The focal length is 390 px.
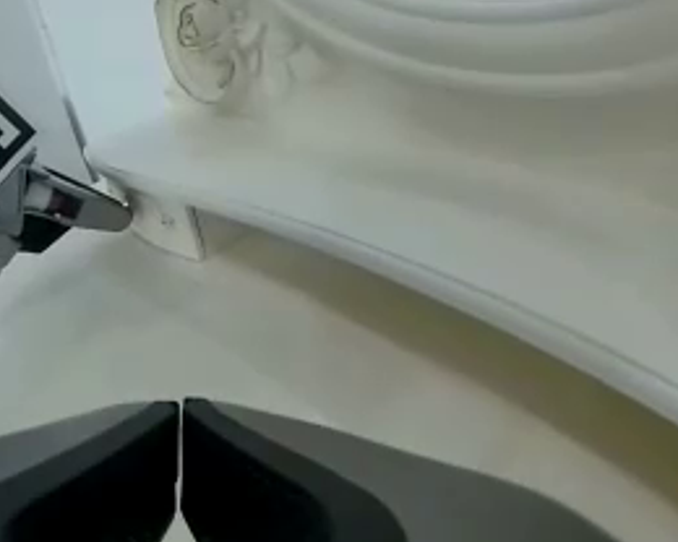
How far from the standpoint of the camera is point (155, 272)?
13.90 inches

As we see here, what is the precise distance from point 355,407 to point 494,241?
125mm

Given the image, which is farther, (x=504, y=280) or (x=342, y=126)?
(x=342, y=126)

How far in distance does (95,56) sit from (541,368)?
2.783 ft

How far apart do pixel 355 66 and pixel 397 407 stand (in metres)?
0.230

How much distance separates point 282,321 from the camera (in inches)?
12.09

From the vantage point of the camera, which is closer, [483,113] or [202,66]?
[483,113]

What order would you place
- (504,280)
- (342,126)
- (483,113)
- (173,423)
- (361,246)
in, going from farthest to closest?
(342,126)
(483,113)
(361,246)
(504,280)
(173,423)

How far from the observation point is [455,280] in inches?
7.55

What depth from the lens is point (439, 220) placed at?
0.756 feet

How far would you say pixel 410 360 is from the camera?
278 mm

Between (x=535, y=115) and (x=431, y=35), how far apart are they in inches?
3.01

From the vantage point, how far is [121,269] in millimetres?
358

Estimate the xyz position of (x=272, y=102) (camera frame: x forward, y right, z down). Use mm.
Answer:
(339, -54, -153)

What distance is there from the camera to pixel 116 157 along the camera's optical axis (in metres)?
0.340

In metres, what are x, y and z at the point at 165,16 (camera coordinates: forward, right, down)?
(0.340, -0.168, -0.275)

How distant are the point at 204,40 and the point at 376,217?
0.253 metres

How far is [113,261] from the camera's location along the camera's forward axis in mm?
366

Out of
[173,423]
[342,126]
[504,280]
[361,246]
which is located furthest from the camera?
[342,126]

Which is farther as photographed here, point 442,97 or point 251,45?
point 251,45

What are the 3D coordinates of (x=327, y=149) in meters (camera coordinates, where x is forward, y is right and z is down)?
(0.316, -0.006, -0.097)

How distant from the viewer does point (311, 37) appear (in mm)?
274

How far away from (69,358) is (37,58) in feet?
3.070
